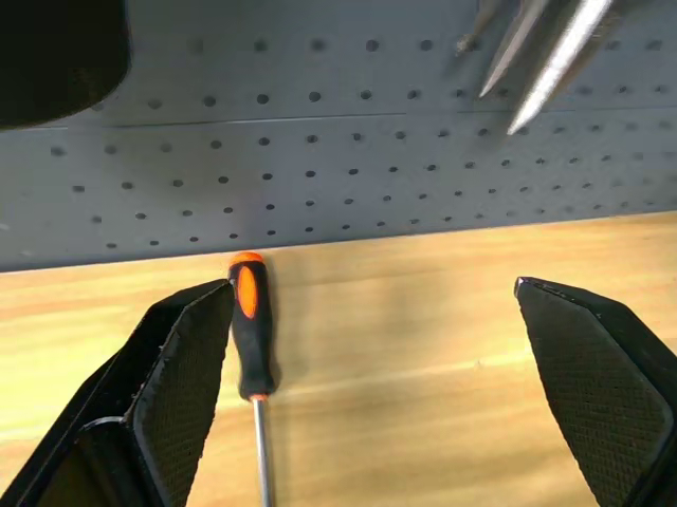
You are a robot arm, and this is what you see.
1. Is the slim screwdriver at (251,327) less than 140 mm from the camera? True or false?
false
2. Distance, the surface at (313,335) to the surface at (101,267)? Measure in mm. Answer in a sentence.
The distance separating the surface at (313,335) and the surface at (101,267) is roughly 141 mm.
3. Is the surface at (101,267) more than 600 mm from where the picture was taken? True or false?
false
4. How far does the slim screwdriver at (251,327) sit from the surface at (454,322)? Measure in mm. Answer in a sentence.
The surface at (454,322) and the slim screwdriver at (251,327) sit about 121 mm from each other.
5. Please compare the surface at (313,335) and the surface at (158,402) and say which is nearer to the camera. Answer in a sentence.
Between the surface at (313,335) and the surface at (158,402), the one closer to the camera is the surface at (158,402).
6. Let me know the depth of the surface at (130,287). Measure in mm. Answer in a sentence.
The surface at (130,287) sits 251 mm from the camera.
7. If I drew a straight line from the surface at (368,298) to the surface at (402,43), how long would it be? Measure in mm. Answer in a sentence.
From the surface at (368,298) to the surface at (402,43) it is 142 mm.
